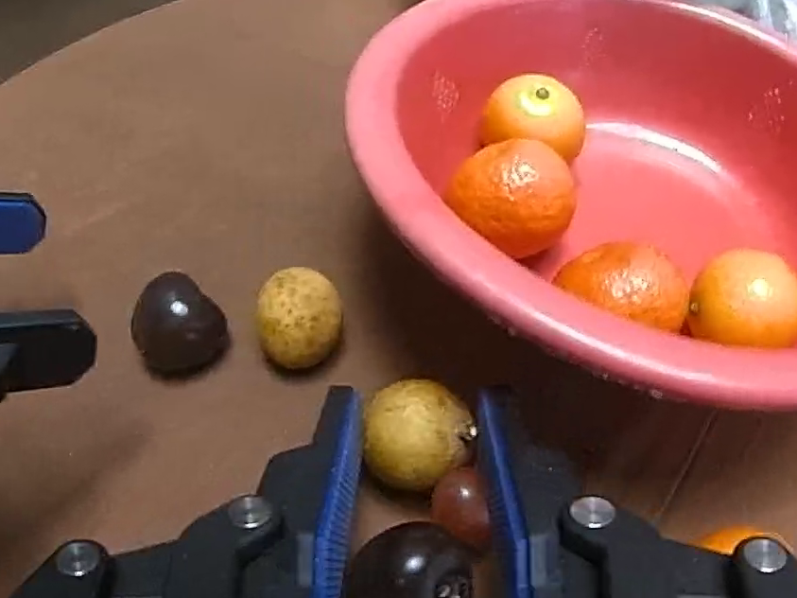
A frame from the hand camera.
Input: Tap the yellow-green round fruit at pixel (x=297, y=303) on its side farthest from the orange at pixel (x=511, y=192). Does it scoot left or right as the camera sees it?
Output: right
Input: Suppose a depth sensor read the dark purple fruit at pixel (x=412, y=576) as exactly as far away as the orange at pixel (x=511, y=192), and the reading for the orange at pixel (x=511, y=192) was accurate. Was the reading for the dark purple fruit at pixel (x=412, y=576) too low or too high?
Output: too high
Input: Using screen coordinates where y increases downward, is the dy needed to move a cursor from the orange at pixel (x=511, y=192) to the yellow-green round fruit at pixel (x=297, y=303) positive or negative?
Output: positive
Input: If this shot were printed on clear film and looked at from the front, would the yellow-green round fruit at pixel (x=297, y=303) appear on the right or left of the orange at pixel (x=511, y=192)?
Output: left
